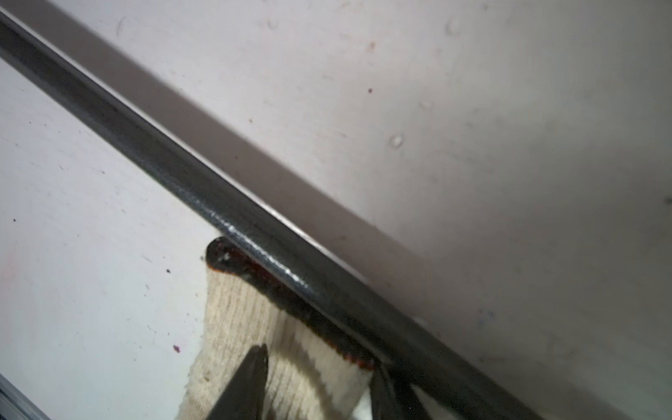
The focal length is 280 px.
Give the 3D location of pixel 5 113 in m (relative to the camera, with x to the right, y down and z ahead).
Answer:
(-0.163, -0.044, 0.125)

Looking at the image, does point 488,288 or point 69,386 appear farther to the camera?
point 69,386

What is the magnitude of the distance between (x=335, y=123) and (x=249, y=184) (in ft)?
0.118

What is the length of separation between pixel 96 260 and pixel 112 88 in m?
0.080

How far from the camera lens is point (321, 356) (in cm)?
9.1

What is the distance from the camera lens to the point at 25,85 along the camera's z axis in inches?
4.57

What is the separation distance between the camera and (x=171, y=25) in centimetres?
8.9

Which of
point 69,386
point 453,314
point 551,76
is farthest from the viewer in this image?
point 69,386

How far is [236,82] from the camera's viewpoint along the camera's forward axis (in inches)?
3.47

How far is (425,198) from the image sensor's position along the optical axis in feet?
0.270

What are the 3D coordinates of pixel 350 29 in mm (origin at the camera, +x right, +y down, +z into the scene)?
(4, -46, 76)

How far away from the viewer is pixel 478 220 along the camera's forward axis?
8.0cm

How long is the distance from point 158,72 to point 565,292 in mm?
141

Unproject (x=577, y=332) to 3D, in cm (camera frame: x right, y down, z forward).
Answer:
(6.3, 3.0, 8.1)

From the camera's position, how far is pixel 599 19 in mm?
63

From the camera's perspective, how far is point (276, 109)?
87 mm

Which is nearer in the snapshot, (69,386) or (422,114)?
(422,114)

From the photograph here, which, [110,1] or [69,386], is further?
[69,386]

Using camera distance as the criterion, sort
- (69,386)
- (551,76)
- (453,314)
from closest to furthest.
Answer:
(551,76)
(453,314)
(69,386)

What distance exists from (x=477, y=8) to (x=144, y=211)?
132 millimetres

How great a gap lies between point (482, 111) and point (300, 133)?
0.050 meters

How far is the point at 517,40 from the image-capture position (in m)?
0.068

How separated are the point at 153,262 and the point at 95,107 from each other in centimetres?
6.4
